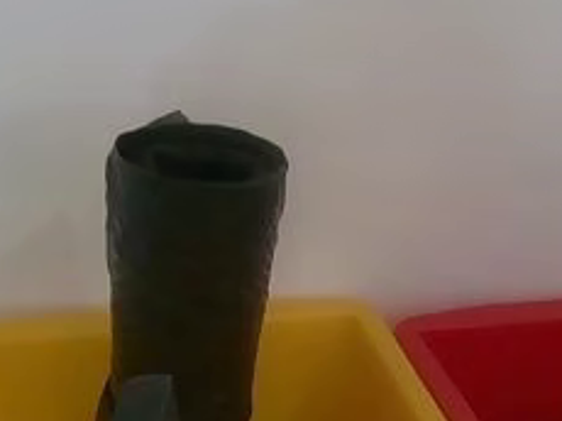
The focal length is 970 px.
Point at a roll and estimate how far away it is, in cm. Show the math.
Location: (194, 341)
Edges: (110, 346), (254, 358)
Size in the image = sqrt((254 - 110)^2 + (358 - 346)^2) = 144 px
True size ≈ 4.7 cm
Depth = focal length * true size / size in the image = 970 * 4.7 / 144 = 31.7 cm
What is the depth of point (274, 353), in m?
0.420
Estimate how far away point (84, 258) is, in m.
0.382
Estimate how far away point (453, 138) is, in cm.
39.3
